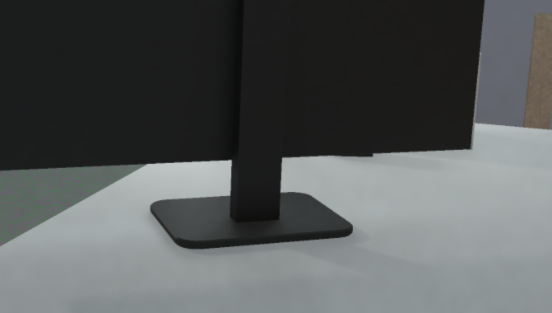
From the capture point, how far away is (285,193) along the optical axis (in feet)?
3.857

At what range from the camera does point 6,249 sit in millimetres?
943

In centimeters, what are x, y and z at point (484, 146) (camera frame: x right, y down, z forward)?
(37.5, -1.9, 157.6)

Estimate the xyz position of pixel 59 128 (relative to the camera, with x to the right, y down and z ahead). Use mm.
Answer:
(-239, -30, 965)

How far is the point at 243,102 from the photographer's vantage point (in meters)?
1.007

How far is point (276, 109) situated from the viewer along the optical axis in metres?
1.024

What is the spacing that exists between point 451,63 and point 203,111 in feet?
1.097

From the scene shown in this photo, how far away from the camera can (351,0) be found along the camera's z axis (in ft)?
3.461

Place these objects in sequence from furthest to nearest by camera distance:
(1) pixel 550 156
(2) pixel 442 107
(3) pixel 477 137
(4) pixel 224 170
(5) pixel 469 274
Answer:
(3) pixel 477 137 → (1) pixel 550 156 → (4) pixel 224 170 → (2) pixel 442 107 → (5) pixel 469 274

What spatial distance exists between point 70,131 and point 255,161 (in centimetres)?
21.5

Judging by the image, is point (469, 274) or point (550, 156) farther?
point (550, 156)

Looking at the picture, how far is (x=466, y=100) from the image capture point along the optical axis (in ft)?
3.761

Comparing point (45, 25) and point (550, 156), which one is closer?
point (45, 25)

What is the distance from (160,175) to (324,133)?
0.304m

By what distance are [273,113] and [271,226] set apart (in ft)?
0.437

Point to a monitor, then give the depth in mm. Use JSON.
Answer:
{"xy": [228, 67], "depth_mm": 1019}

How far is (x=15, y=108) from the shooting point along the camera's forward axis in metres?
0.943

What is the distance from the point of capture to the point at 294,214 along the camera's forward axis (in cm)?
108.2
